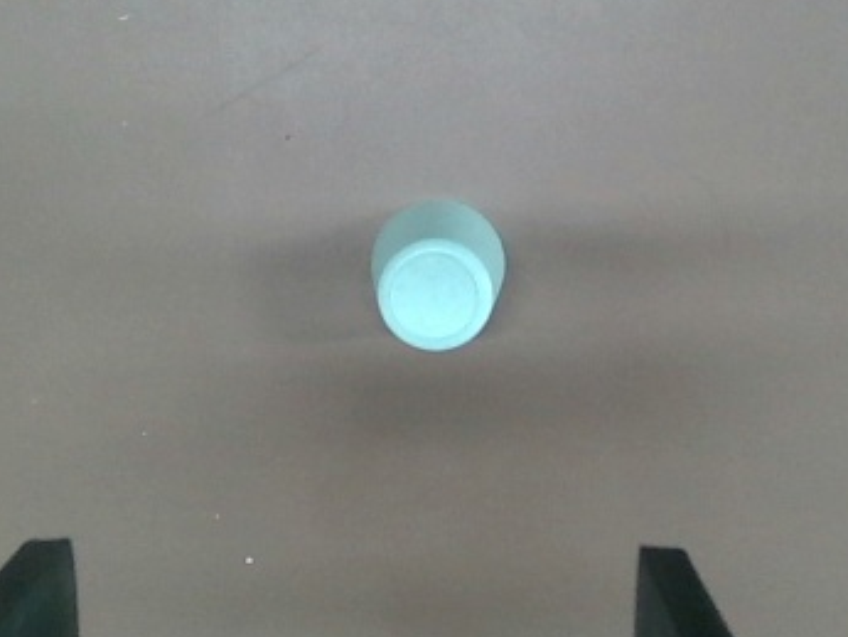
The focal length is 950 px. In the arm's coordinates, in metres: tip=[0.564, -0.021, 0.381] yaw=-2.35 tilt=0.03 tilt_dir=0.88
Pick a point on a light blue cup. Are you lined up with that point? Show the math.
Light blue cup: at (436, 249)
Spot straight below the gripper: (419, 276)
Error right in the picture ~ 0.008 m
Error up in the picture ~ 0.012 m
Picture right, in the arm's axes = (cos(yaw), sin(yaw)) = (cos(-2.35), sin(-2.35)) = (-0.703, -0.711)
Picture up, in the arm's axes = (-sin(yaw), cos(yaw)) = (0.711, -0.703)
Move = error right * picture right + error up * picture up = 0.008 * (-0.703, -0.711) + 0.012 * (0.711, -0.703) = (0.003, -0.014) m
Goal = tip + move = (0.564, -0.021) + (0.003, -0.014) = (0.567, -0.035) m
Length of the move = sqrt(0.003**2 + (-0.014)**2) = 0.014 m
Lined up (within 0.02 m)? 0.014 < 0.02, so yes
